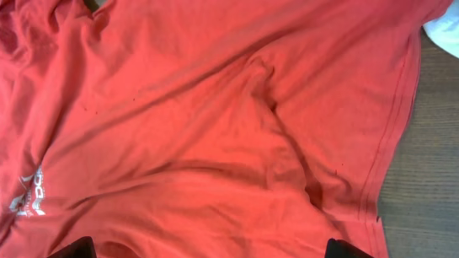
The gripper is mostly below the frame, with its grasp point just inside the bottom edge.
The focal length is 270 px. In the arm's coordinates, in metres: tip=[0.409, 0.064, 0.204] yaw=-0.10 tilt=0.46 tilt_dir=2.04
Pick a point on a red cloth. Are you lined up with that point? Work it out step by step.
Red cloth: pixel (203, 116)
Spot straight below the gripper: (266, 174)
Gap right in the image ~ -0.074 m
Gap up in the image ~ 0.065 m
Image right, in the arm's axes = (cos(yaw), sin(yaw)) = (cos(-0.10), sin(-0.10)) = (0.995, -0.100)
Image up, in the arm's axes = (-sin(yaw), cos(yaw)) = (0.100, 0.995)
Move = gap right * image right + gap up * image up = -0.074 * (0.995, -0.100) + 0.065 * (0.100, 0.995) = (-0.067, 0.072) m
Goal = tip + move = (0.409, 0.064) + (-0.067, 0.072) = (0.342, 0.136) m
Distance to move = sqrt((-0.067)**2 + 0.072**2) = 0.098 m
Lined up (within 0.02 m)? 0.098 >= 0.02, so no
